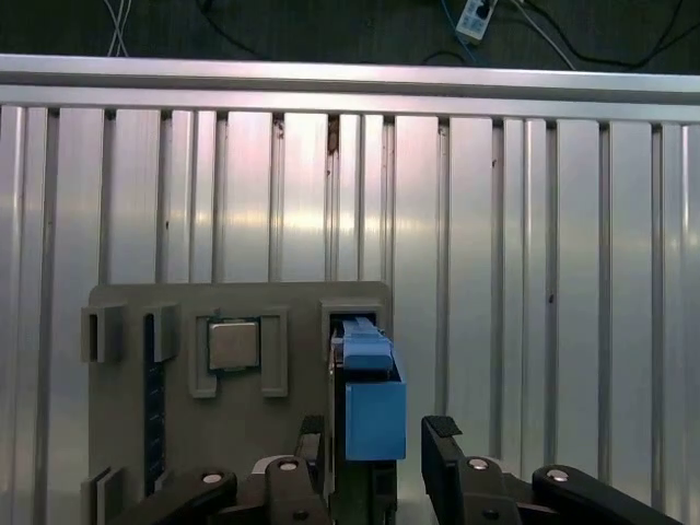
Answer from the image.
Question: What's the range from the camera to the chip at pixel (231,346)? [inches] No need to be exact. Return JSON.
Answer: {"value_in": 11}

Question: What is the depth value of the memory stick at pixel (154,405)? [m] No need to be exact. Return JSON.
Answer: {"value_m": 0.28}

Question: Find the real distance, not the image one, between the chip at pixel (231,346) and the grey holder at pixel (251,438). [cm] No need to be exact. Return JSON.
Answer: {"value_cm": 7}

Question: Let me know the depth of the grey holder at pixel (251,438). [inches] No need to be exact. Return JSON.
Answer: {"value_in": 12}

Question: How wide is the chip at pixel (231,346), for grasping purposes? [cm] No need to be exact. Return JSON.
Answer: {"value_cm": 3}

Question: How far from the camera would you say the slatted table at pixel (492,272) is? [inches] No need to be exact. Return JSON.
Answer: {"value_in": 12}

